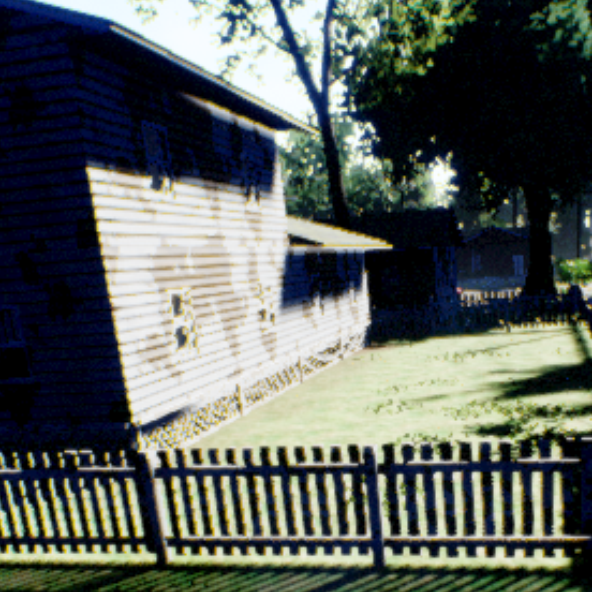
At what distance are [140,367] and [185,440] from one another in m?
3.10

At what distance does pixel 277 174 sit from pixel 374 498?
53.3 ft

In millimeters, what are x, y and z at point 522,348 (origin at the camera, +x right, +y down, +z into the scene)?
(9165, 2136, 26833)

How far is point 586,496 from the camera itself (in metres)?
7.59

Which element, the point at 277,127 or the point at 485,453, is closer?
the point at 485,453

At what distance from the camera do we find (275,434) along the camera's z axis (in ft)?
54.5

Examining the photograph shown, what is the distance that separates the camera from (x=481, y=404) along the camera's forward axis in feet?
56.7

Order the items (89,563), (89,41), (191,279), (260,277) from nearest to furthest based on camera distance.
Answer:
(89,563)
(89,41)
(191,279)
(260,277)

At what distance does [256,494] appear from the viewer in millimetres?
9060

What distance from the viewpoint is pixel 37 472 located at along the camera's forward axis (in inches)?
398

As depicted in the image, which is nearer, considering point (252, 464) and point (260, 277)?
point (252, 464)

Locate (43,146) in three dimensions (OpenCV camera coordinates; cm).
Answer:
(-449, -253, 1436)

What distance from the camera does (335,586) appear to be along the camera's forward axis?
26.2 ft

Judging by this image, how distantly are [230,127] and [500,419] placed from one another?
10783 mm

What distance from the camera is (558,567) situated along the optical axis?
765 centimetres

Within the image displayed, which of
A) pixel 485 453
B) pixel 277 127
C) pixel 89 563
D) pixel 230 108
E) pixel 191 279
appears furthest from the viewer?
pixel 277 127

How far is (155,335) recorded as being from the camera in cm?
1541

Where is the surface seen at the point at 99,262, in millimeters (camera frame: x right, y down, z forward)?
(-3611, -468, 14187)

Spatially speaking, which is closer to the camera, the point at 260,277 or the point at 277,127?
the point at 260,277

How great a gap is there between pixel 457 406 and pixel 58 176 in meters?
10.3

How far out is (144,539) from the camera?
9.62 metres

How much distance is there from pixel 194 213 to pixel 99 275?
408 cm

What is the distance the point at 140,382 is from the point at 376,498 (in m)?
7.53
